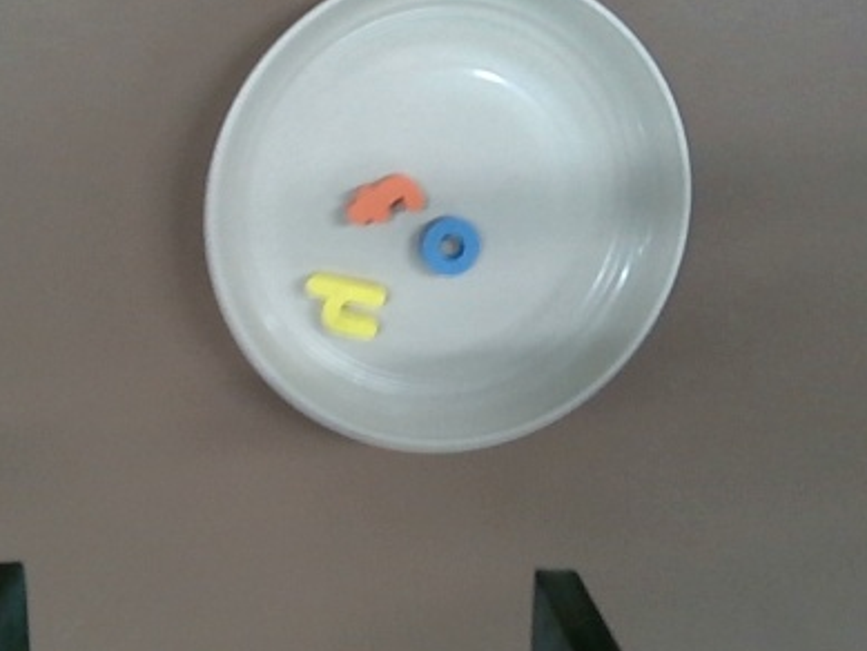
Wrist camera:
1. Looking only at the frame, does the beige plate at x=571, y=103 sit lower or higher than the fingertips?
higher
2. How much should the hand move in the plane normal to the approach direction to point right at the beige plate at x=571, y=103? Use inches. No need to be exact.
right by 4 inches and up by 4 inches
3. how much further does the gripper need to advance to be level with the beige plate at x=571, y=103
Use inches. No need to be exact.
8 inches
